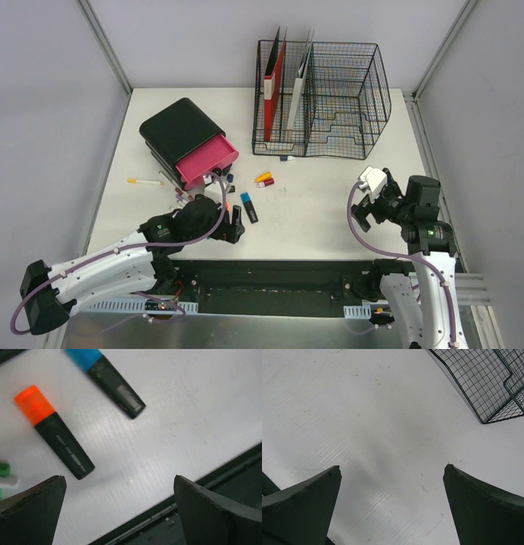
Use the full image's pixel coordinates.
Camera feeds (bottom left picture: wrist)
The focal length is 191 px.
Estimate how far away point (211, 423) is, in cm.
25.8
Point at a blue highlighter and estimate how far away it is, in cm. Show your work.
Position in the image: (107, 379)
Edge pixels: (98, 385), (114, 368)
Apparent size = √((114 − 98)² + (385 − 368)²) = 23 px
True size ≈ 2.5 cm
Depth = focal length × true size / apparent size = 191 × 2.5 / 23 = 20.8 cm
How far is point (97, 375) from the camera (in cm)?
20.0
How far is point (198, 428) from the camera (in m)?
0.254
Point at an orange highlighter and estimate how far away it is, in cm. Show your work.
Position in the image: (53, 432)
Edge pixels: (23, 391), (87, 475)
Apparent size = √((87 − 23)² + (475 − 391)²) = 106 px
True size ≈ 10.5 cm
Depth = focal length × true size / apparent size = 191 × 10.5 / 106 = 18.9 cm
